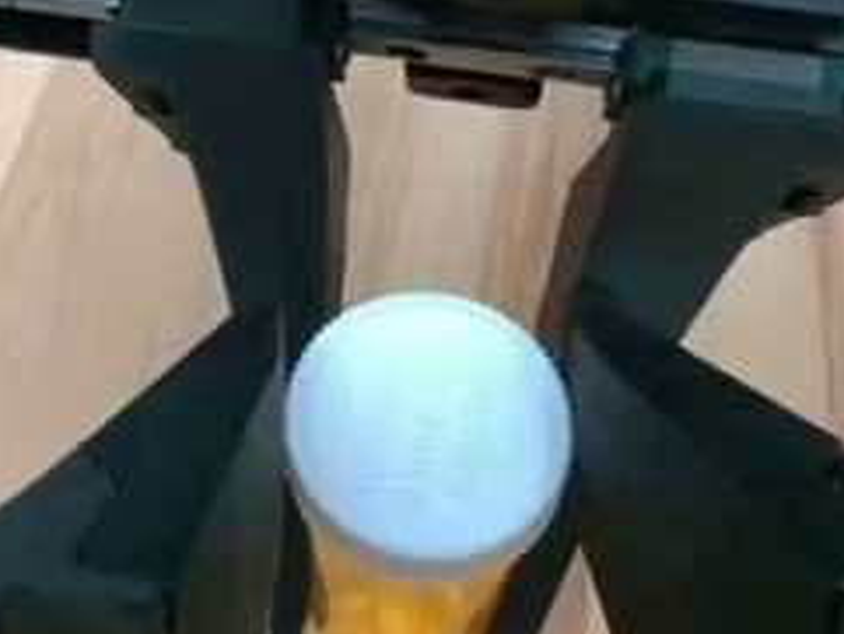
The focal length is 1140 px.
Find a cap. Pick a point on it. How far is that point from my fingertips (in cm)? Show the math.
Where the fingertips would meet: pixel (417, 347), depth ≈ 10.9 cm
Cap: pixel (429, 422), depth ≈ 10.3 cm
Forward = object depth − fingertip depth = 10.3 − 10.9 = -0.6 cm
Right of the fingertips ≈ 0.1 cm
Down from the fingertips ≈ 0.6 cm
Distance = √(forward² + right² + down²) = √((-0.6)² + 0.1² + 0.6²) = 0.9 cm
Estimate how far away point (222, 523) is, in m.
0.070
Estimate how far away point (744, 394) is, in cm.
8.4
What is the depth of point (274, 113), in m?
0.137
